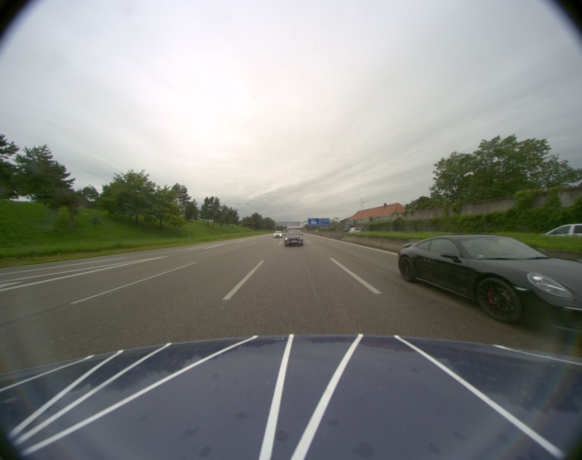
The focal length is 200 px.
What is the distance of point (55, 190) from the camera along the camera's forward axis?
860 inches

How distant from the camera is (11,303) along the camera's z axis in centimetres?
529

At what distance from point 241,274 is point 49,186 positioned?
1143 inches

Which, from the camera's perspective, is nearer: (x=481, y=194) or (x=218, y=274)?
(x=218, y=274)

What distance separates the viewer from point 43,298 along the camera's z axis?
566 centimetres

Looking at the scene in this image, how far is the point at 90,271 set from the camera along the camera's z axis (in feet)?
31.9

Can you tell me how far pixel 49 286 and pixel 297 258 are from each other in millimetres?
9767

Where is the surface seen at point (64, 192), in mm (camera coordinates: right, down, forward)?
(-26812, -4638, 24056)

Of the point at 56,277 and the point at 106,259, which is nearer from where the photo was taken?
the point at 56,277

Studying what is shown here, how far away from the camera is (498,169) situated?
31.4 meters

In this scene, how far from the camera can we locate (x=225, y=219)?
79.5m

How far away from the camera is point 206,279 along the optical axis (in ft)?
23.9

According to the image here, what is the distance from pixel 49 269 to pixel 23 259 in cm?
740

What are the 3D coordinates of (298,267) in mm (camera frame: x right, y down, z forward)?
(278, 1565, 9114)

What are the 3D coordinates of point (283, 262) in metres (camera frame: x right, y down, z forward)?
(-0.44, 1.55, 10.57)

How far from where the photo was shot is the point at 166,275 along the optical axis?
826 centimetres

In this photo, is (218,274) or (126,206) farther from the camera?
(126,206)

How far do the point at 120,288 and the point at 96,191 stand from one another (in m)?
61.7

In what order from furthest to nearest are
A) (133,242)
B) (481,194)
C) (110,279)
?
(481,194) → (133,242) → (110,279)

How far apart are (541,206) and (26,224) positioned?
58832 millimetres

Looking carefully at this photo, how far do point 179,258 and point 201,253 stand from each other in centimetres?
271

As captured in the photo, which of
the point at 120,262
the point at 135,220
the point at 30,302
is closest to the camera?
the point at 30,302

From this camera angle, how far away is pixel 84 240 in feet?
79.3
